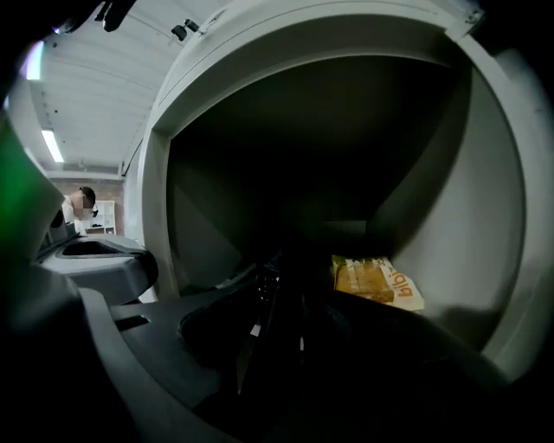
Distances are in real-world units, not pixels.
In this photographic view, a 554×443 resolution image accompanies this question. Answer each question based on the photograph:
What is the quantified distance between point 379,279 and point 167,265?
24.3cm

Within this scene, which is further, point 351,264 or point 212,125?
point 351,264

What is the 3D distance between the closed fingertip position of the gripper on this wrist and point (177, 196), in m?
0.138

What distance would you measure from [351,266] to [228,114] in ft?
0.812

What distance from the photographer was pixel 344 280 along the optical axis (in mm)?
151

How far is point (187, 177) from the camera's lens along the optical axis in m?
0.139

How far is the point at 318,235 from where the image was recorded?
15.84 inches

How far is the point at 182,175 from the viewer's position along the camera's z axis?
0.132m

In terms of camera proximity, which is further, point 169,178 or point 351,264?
point 351,264

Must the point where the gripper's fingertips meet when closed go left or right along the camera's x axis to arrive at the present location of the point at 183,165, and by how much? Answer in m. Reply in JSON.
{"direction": "left", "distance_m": 0.108}

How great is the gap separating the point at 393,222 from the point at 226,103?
0.282 metres

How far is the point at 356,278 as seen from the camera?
14.6 cm

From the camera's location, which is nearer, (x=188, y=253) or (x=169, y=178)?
(x=169, y=178)

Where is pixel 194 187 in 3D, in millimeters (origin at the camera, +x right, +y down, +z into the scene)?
(-108, -42, 149)

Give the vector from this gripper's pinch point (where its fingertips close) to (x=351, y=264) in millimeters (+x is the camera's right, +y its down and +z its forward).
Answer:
(121, 16, 74)

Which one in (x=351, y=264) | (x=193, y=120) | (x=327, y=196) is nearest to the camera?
(x=193, y=120)

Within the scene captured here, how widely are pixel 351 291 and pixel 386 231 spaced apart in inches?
6.40

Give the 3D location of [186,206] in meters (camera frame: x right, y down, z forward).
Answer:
(-0.112, -0.017, 0.140)

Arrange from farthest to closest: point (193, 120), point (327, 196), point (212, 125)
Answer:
point (327, 196) > point (212, 125) > point (193, 120)

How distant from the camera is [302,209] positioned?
41.4cm

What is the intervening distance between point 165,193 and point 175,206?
0.83 inches

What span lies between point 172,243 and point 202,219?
5.1 cm

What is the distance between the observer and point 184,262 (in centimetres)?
13.7

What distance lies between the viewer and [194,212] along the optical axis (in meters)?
0.151

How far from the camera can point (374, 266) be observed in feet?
0.505

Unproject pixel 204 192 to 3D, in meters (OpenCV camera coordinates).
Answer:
(-0.102, -0.038, 0.165)
